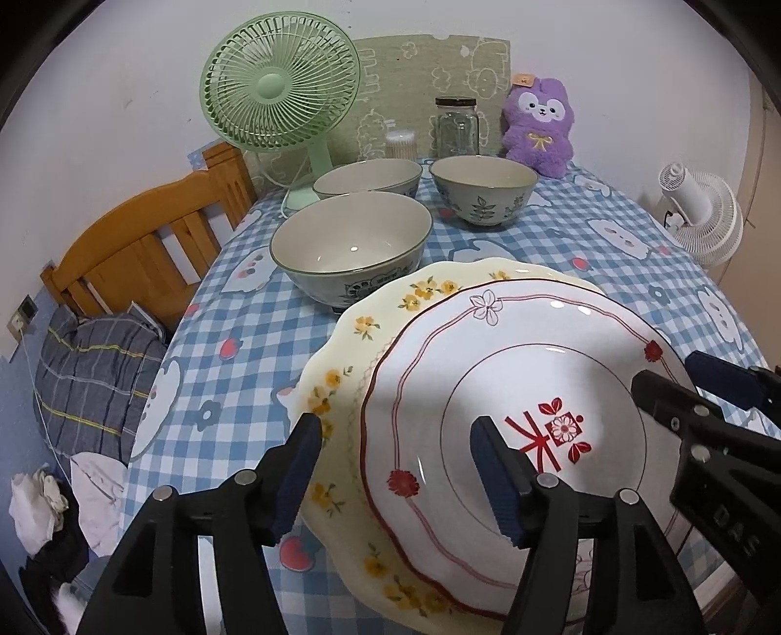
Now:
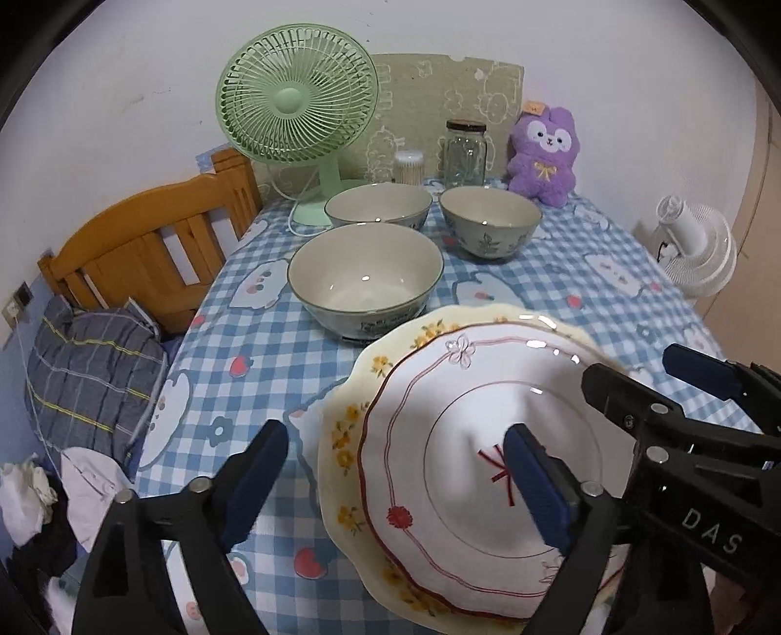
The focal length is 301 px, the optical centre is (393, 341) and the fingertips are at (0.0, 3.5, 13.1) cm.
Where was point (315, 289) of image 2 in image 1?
[300, 259]
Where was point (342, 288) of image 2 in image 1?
[330, 259]
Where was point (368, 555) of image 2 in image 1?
[349, 541]
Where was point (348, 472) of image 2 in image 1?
[327, 443]
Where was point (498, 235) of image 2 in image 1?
[493, 197]
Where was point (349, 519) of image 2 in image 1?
[326, 499]
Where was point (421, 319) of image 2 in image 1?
[410, 276]
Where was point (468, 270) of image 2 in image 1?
[465, 238]
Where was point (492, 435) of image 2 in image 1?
[516, 402]
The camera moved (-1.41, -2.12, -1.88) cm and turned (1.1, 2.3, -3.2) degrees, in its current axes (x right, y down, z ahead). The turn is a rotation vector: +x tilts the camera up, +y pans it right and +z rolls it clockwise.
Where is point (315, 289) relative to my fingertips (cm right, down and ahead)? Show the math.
Match in image 1: (300, 259)
Lens distortion: too large to triangulate
Depth by eye ~ 24.5 cm
Right of the camera ~ -6.6 cm
Down from the camera ~ -4.4 cm
From the fingertips = (right, down, depth) - fingertips = (-6.6, -4.4, 24.5) - (0.0, 3.5, 13.1) = (-6.6, -7.9, 11.4) cm
Between the fingers? no
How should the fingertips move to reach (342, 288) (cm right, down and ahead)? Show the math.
Match in image 1: (330, 259)
Lens distortion: too large to triangulate
Depth by eye ~ 26.9 cm
Right of the camera = (x - centre x) * depth / focal length = (342 - 393) * 26.9 / 301 = -4.6 cm
Down from the camera = (y - centre y) * depth / focal length = (288 - 341) * 26.9 / 301 = -4.7 cm
From the fingertips = (right, down, depth) - fingertips = (-4.6, -4.7, 26.9) - (0.0, 3.5, 13.1) = (-4.6, -8.2, 13.8) cm
Between the fingers? no
